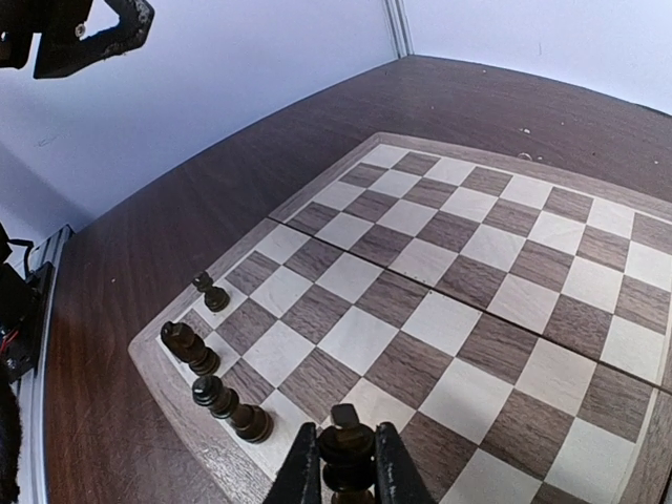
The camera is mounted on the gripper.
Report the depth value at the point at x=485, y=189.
229 mm

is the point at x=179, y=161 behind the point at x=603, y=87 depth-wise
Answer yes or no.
yes

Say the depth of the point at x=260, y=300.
208 mm

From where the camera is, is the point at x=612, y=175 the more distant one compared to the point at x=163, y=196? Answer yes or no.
no

